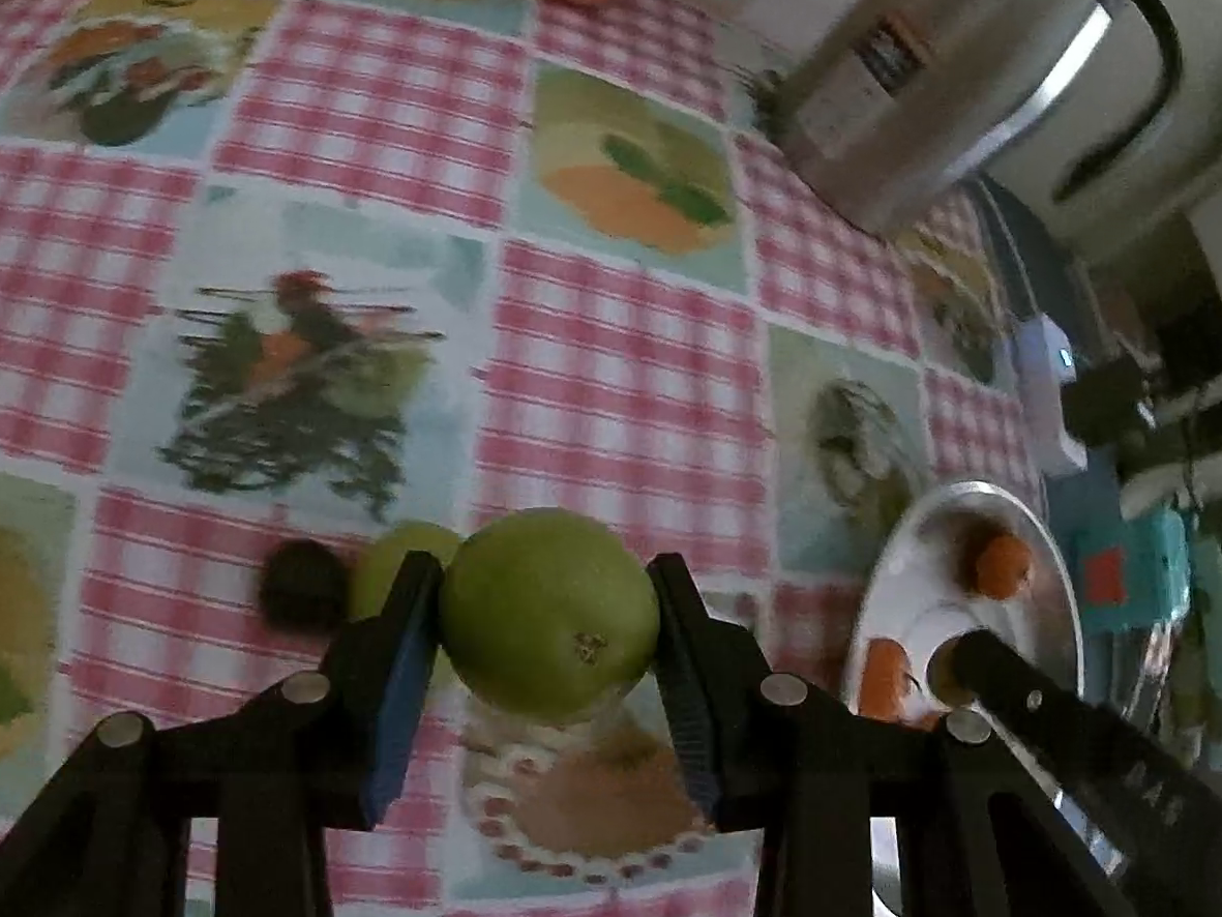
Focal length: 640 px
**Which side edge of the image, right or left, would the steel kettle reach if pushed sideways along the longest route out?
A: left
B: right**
A: left

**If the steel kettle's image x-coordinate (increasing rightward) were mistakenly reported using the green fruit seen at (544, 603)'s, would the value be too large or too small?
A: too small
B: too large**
A: too small

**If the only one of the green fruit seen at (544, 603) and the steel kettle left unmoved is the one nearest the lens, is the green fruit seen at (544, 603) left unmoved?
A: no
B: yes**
B: yes

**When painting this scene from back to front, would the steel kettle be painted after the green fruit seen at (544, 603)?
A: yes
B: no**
B: no

